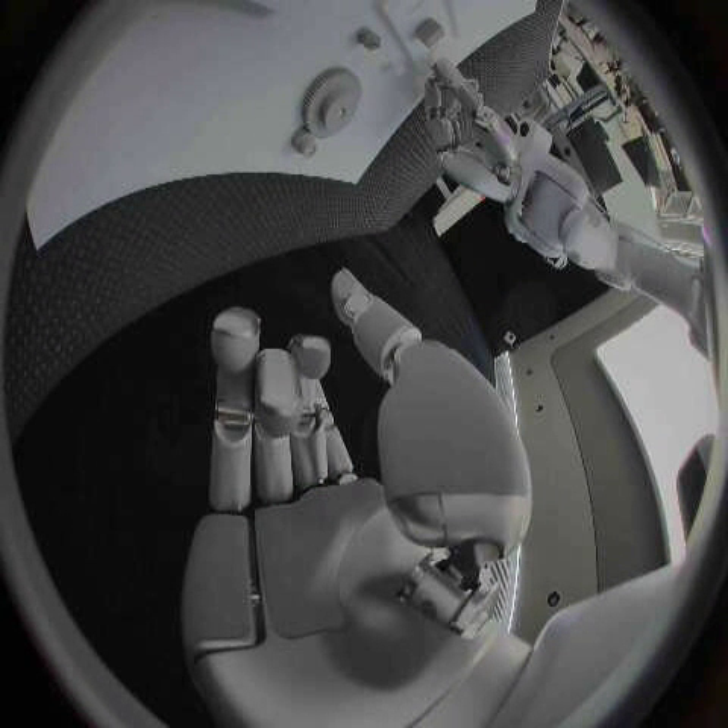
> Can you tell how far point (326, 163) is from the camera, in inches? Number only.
8.2
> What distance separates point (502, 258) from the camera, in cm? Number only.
223.9
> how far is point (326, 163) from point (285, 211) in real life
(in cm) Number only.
7.6
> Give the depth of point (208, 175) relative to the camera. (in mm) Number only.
115
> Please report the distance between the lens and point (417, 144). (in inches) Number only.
11.5
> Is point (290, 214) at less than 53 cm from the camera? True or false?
true
